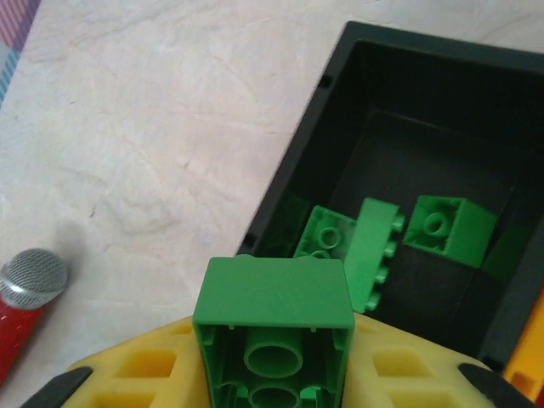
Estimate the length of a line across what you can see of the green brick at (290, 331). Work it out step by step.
Real span ≈ 3.1 cm
Edges: (195, 331), (352, 331)
Apparent span = 352 - 195 = 157 px
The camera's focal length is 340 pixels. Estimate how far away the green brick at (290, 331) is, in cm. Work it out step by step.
Depth = focal length * real span / apparent span = 340 * 3.1 / 157 = 6.7 cm
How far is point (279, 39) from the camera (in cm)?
27.9
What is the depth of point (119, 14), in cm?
36.5
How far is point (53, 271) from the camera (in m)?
0.298
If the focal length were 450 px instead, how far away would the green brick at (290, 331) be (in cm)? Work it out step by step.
Depth = focal length * real span / apparent span = 450 * 3.1 / 157 = 8.9 cm
